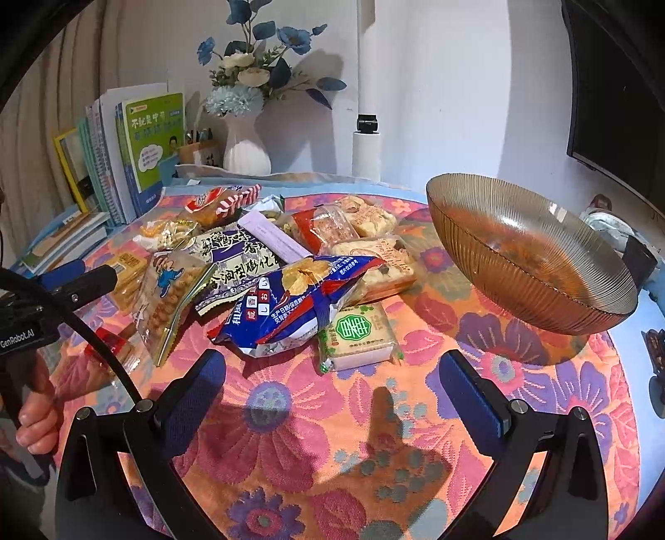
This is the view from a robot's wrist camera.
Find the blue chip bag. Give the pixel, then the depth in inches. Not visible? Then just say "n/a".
291,308, 5.1 inches

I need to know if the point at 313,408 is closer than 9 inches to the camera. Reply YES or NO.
YES.

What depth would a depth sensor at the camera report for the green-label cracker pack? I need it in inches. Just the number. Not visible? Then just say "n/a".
6.4

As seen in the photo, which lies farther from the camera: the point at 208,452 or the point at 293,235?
point at 293,235

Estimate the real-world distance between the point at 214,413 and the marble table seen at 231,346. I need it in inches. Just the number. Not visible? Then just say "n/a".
n/a

